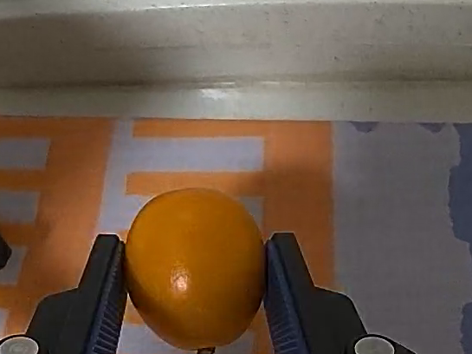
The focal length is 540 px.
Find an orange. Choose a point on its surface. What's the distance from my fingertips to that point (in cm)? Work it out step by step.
Where the fingertips would meet: at (198, 252), depth ≈ 12.9 cm
Orange: at (193, 250), depth ≈ 10.7 cm
Forward = object depth − fingertip depth = 10.7 − 12.9 = -2.2 cm
Right of the fingertips ≈ -0.1 cm
Down from the fingertips ≈ -0.7 cm
Total distance = √(forward² + right² + down²) = √((-2.2)² + (-0.1)² + (-0.7)²) = 2.3 cm
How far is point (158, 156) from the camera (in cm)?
20.4
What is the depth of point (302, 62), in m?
0.216
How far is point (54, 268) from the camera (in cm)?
18.4
